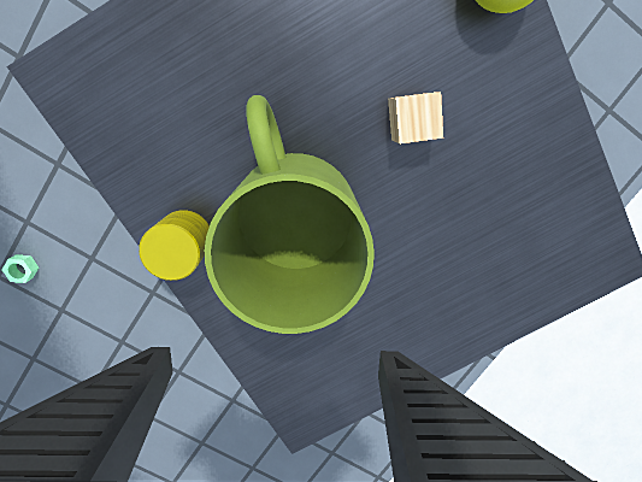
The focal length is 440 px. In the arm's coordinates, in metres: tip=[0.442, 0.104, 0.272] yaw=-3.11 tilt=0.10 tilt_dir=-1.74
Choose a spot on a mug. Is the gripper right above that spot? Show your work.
Mug: pixel (288, 239)
Where the gripper would land: (296, 212)
Offset right in the image ≈ -0.006 m
Offset up in the image ≈ -0.019 m
Image right, in the arm's axes = (cos(yaw), sin(yaw)) = (cos(-3.11), sin(-3.11)) = (-1.000, -0.032)
Image up, in the arm's axes = (-sin(yaw), cos(yaw)) = (0.032, -1.000)
Move = offset right * image right + offset up * image up = -0.006 * (-1.000, -0.032) + (-0.019) * (0.032, -1.000) = (0.005, 0.019) m
Target = tip + move = (0.442, 0.104) + (0.005, 0.019) = (0.447, 0.123) m
Distance to move = sqrt(0.005^2 + 0.019^2) = 0.01965 m
Lined up (within 0.02 m)? 0.01965 < 0.02, so yes
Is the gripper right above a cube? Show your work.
Cube: pixel (416, 117)
Where the gripper would land: (296, 212)
Offset right in the image ≈ 0.068 m
Offset up in the image ≈ 0.064 m
Image right, in the arm's axes = (cos(yaw), sin(yaw)) = (cos(-3.11), sin(-3.11)) = (-1.000, -0.032)
Image up, in the arm's axes = (-sin(yaw), cos(yaw)) = (0.032, -1.000)
Move = offset right * image right + offset up * image up = 0.068 * (-1.000, -0.032) + 0.064 * (0.032, -1.000) = (-0.066, -0.066) m
Target = tip + move = (0.442, 0.104) + (-0.066, -0.066) = (0.376, 0.038) m
Distance to move = sqrt((-0.066)^2 + (-0.066)^2) = 0.093 m
Lined up (within 0.02 m)? 0.093 >= 0.02, so no
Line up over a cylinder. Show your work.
Cylinder: pixel (174, 245)
Where the gripper would land: (296, 212)
Offset right in the image ≈ -0.070 m
Offset up in the image ≈ -0.014 m
Image right, in the arm's axes = (cos(yaw), sin(yaw)) = (cos(-3.11), sin(-3.11)) = (-1.000, -0.032)
Image up, in the arm's axes = (-sin(yaw), cos(yaw)) = (0.032, -1.000)
Move = offset right * image right + offset up * image up = -0.070 * (-1.000, -0.032) + (-0.014) * (0.032, -1.000) = (0.070, 0.016) m
Target = tip + move = (0.442, 0.104) + (0.070, 0.016) = (0.512, 0.120) m
Distance to move = sqrt(0.070^2 + 0.016^2) = 0.072 m
Lined up before the move (within 0.02 m)? 0.072 >= 0.02, so no
